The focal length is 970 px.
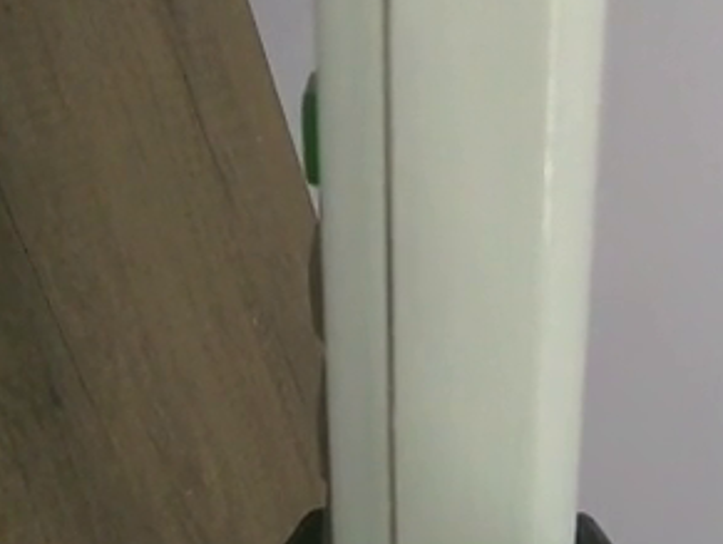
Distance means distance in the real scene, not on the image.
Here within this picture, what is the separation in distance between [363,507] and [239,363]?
354 mm

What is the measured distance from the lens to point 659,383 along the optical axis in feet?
1.751

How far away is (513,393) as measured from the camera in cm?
6.1

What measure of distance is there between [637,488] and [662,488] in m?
0.014

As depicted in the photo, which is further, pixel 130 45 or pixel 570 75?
pixel 130 45

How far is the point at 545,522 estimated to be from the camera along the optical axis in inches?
2.52

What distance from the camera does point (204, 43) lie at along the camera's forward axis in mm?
444

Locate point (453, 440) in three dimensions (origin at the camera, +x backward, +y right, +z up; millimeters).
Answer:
(-62, 6, -11)

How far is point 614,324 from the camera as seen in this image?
20.87 inches

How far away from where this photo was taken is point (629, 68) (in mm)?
485

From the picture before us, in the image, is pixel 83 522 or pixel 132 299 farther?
pixel 132 299

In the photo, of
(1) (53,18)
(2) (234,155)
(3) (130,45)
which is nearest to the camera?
(1) (53,18)

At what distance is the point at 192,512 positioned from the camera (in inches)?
14.22

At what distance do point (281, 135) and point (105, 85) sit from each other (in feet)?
0.495

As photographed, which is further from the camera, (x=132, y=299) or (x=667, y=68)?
(x=667, y=68)

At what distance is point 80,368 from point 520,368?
27.8 cm

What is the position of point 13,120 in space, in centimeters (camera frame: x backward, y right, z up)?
(-31.2, -10.8, 4.8)

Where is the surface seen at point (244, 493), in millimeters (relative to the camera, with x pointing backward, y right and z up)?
(-398, -46, -88)

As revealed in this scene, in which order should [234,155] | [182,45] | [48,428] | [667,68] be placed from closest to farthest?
[48,428] < [182,45] < [234,155] < [667,68]

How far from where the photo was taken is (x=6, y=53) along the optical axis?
0.314 metres

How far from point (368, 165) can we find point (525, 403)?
0.059ft

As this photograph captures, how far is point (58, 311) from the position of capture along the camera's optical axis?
31.5 cm

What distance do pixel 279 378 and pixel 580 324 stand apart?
0.390 m
